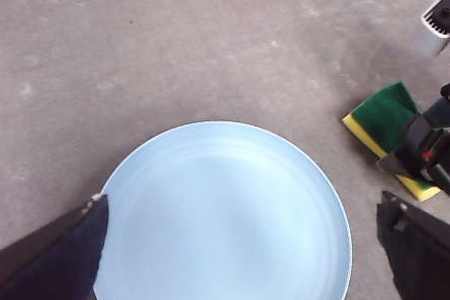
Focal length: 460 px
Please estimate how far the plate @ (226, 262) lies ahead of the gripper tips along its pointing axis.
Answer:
about 19.8 centimetres
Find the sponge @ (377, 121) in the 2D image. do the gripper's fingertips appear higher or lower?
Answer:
lower
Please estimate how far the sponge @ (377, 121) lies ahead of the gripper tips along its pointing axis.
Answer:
about 29.9 centimetres
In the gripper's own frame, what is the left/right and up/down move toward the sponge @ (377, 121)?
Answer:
12.3 centimetres right, 8.6 centimetres down
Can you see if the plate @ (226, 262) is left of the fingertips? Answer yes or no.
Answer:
yes
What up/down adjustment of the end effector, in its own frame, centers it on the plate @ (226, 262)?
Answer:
16.7 centimetres down
